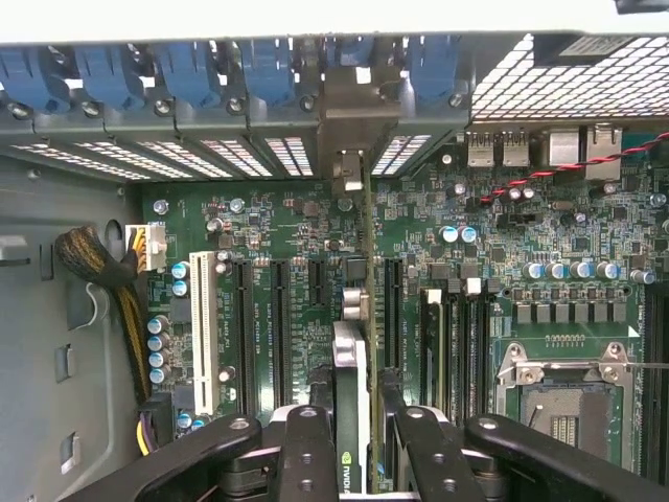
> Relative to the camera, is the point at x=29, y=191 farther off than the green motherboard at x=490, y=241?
No
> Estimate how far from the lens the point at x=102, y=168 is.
0.176 metres
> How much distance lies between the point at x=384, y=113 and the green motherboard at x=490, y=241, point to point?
0.135 metres
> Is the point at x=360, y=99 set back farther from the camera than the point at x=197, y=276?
No
